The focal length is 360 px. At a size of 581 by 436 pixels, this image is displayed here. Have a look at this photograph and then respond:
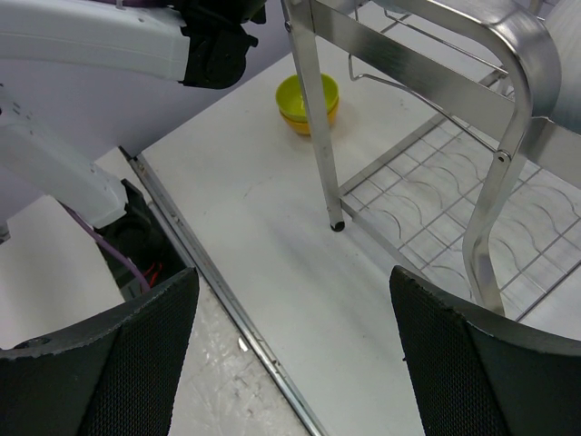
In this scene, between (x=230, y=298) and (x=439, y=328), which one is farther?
(x=230, y=298)

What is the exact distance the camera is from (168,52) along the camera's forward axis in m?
0.353

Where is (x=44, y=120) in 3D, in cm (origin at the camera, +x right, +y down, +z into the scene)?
(-46.6, -19.0, 65.0)

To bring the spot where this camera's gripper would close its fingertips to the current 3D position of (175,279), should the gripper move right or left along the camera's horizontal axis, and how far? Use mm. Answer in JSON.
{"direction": "left", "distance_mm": 42}

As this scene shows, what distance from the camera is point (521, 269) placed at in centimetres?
44.6

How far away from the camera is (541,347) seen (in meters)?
0.061

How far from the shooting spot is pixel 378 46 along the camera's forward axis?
0.781ft

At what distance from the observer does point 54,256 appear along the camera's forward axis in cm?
66.1

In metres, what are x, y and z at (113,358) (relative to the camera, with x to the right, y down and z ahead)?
(-0.042, 0.031, 0.080)

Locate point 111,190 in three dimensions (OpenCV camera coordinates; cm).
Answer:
(-24.9, -4.4, 47.3)

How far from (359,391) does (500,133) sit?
376mm

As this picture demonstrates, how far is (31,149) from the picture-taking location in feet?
1.239

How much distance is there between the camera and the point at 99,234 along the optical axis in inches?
20.04

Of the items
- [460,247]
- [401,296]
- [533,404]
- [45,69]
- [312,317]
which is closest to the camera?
[533,404]

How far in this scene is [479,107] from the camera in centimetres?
19.6

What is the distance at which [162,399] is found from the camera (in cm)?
10.9

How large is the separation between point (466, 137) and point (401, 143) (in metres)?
0.100

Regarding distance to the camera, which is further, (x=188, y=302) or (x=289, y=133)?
(x=289, y=133)

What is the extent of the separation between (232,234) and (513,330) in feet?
1.828

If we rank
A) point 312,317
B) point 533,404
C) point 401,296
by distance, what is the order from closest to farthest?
point 533,404 → point 401,296 → point 312,317

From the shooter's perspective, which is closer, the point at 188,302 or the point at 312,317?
the point at 188,302

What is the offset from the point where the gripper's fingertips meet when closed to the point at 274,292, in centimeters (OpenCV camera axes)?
(-3.4, 8.7, 39.8)

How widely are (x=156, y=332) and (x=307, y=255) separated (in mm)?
466

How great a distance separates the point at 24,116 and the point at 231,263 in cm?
33.1

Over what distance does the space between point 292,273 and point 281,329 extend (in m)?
0.086

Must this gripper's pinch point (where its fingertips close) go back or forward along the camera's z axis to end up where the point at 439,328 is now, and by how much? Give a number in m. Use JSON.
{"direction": "back", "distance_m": 0.051}

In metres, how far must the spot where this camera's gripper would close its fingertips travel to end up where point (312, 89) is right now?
0.232
